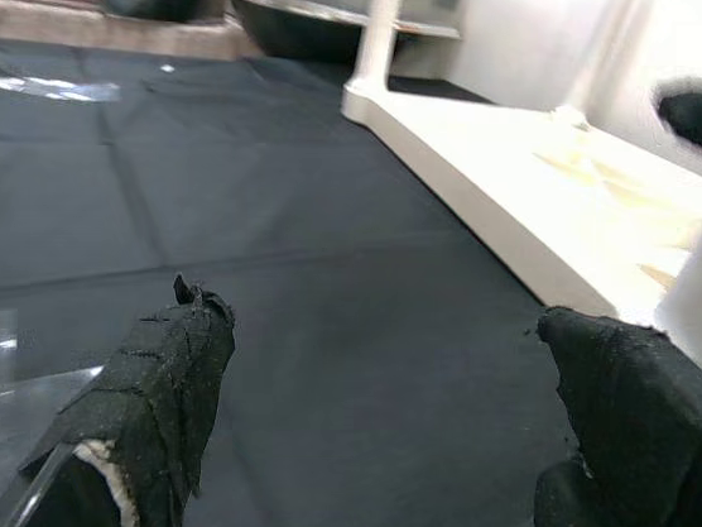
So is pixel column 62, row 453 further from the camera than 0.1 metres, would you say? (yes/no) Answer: no
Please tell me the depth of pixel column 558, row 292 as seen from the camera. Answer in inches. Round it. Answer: Estimated at 12 inches.
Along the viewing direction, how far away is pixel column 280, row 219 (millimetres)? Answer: Close to 339 millimetres.
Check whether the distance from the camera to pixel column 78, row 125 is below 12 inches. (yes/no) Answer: no
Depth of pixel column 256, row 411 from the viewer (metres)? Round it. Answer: Approximately 0.20 metres.
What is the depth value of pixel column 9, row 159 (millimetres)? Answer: 332 millimetres or so.
